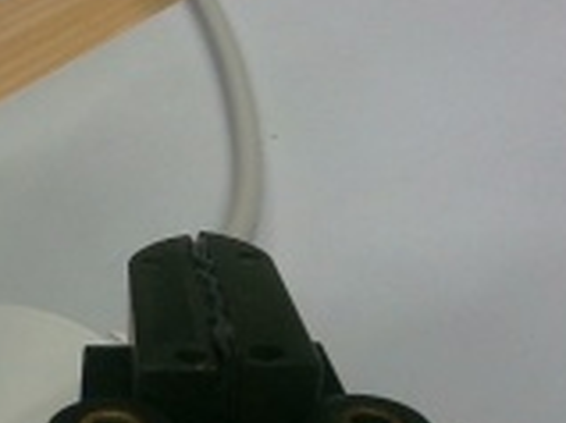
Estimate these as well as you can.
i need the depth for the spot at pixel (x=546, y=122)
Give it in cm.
21.4cm
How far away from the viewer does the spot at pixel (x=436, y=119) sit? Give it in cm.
22.0cm
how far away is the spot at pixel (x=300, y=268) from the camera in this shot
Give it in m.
0.195m
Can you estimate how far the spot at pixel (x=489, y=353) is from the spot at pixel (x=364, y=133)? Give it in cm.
7.3cm
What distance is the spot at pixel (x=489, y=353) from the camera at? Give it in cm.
17.4cm
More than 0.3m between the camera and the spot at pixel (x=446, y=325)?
no
